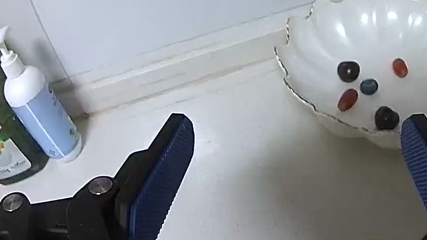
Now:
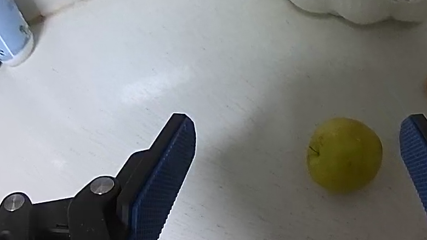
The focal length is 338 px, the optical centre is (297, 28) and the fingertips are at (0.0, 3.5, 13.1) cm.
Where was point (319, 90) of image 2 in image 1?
[353, 207]
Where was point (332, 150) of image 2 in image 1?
out of view
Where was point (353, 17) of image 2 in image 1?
[381, 142]
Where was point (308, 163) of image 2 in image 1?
out of view
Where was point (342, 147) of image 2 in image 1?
out of view
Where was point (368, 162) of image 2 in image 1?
out of view
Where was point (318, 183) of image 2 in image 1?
out of view
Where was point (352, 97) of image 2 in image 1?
[380, 213]
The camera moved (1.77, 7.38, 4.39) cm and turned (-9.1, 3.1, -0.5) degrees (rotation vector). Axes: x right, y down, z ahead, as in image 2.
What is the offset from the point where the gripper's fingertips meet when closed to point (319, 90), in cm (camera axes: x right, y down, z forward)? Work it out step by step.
In image 1: (353, 207)
Lens distortion: too large to triangulate
Depth by eye ≈ 27.3 cm
Right of the camera = (x − centre x) × depth / focal length = (319 − 297) × 27.3 / 338 = 1.8 cm
Down from the camera = (y − centre y) × depth / focal length = (90 − 28) × 27.3 / 338 = 5.0 cm
From the fingertips = (right, down, depth) − fingertips = (1.8, 5.0, 27.3) − (0.0, 3.5, 13.1) = (1.8, 1.5, 14.2) cm
Would the fingertips close on that exact spot? no
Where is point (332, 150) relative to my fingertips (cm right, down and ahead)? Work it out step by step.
In image 1: out of view, so can't triangulate
Depth by eye ≈ 18.7 cm
Right of the camera ≈ 2.0 cm
Down from the camera ≈ 7.1 cm
From the fingertips = (right, down, depth) − fingertips = (2.0, 7.1, 18.7) − (0.0, 3.5, 13.1) = (2.0, 3.6, 5.6) cm
Would the fingertips close on that exact spot? no
